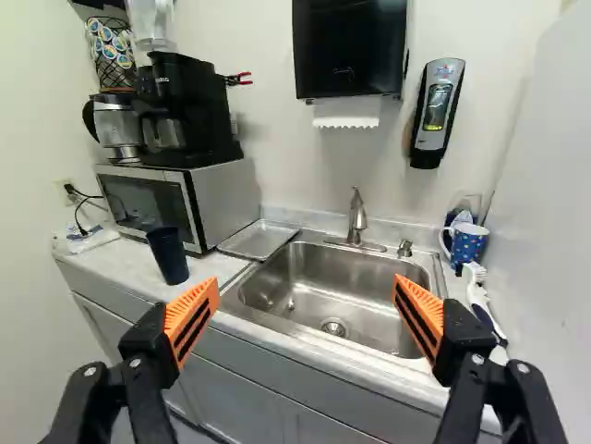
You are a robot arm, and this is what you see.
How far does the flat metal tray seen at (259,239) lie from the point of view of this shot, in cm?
89.5
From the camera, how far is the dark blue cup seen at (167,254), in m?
0.612
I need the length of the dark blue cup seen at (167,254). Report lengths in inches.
6.8
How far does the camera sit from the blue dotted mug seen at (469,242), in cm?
64.4
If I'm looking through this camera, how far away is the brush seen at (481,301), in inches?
21.8
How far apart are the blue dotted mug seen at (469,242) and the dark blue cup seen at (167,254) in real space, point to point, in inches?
34.2
